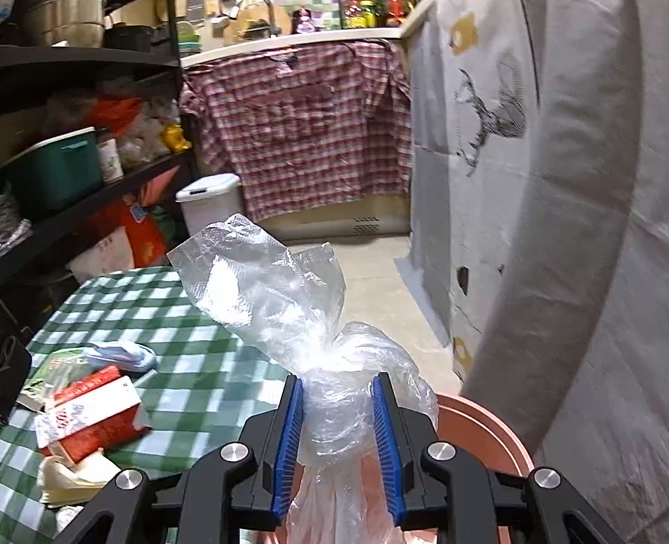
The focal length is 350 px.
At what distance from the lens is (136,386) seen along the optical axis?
0.34 metres

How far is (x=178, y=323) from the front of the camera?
451 millimetres

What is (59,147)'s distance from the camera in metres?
0.55

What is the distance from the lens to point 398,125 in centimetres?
115.6

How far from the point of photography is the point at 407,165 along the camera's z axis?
3.922ft

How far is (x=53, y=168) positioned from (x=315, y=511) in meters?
0.80

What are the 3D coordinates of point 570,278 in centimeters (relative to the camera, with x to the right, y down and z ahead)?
(22.4, 0.2, 28.2)

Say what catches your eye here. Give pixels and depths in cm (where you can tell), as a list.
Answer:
- clear plastic bag [319,442]
- pink basin [503,459]: 28.4 cm

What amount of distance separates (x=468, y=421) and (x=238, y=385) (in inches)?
9.60

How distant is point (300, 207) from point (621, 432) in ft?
4.07

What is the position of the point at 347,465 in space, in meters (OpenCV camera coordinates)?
(0.004, 0.067, 0.109)

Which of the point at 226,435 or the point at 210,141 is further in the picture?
the point at 210,141

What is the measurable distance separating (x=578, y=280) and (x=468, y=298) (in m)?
0.36

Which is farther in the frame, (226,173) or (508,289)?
(226,173)

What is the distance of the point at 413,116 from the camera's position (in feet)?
3.50

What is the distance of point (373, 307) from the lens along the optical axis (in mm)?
1008

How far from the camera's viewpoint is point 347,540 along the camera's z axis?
3.79 inches

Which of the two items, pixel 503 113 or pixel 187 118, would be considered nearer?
pixel 503 113
